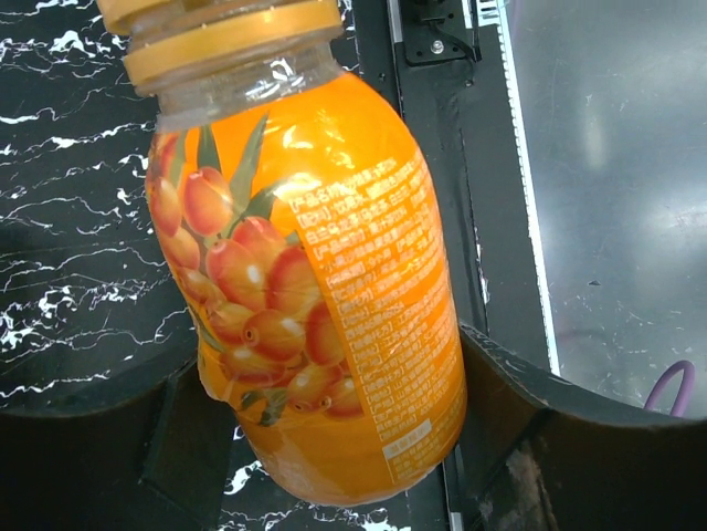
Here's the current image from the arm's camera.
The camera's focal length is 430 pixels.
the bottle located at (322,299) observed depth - 76 millimetres
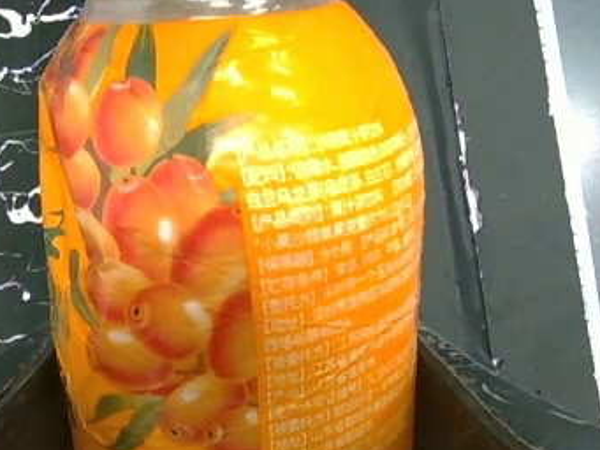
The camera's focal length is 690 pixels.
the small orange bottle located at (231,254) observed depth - 84 millimetres
